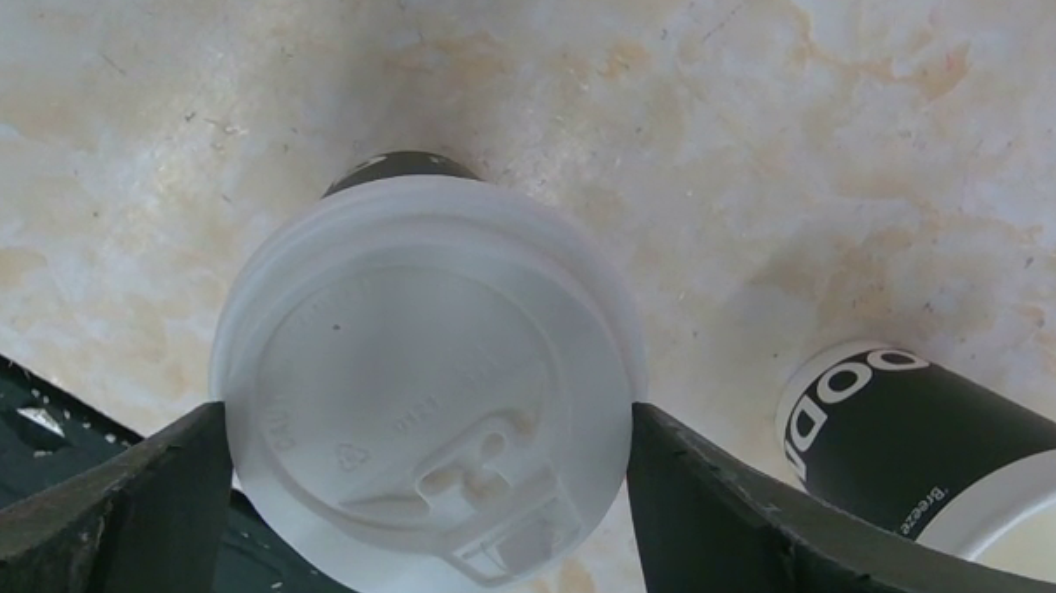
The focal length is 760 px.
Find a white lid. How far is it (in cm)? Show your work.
Pixel: (426, 370)
Endpoints: (373, 182), (494, 588)
Size in the image = √((494 - 373)² + (588 - 182)²) = 424 px
Actual size ≈ 8.6 cm
Depth = focal length · actual size / size in the image = 760 · 8.6 / 424 = 15.4 cm
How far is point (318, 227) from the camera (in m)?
0.14
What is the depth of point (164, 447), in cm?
11.3
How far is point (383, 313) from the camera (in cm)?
13.9
